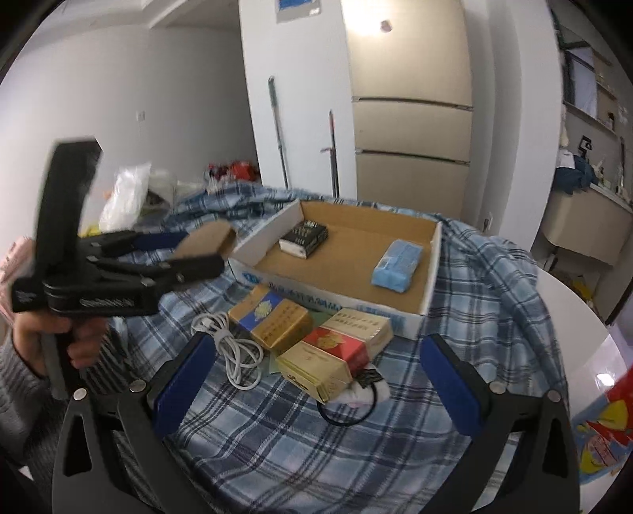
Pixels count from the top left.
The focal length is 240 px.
(1) Would the spot at pixel <146, 136> be farther from the viewpoint than the spot at pixel <290, 366>?
Solution: Yes
(2) Looking at this photo, would you say the spot at pixel <336, 350> is nearer to the camera than the spot at pixel <476, 305>?
Solution: Yes
(3) I need to know which of the spot at pixel <387, 420> and the spot at pixel <301, 396> is farther from the camera.
Solution: spot at pixel <301, 396>
(4) Depth of the spot at pixel <352, 83> from the viewer? Use cm. Leave out the unit.
Solution: 83.3
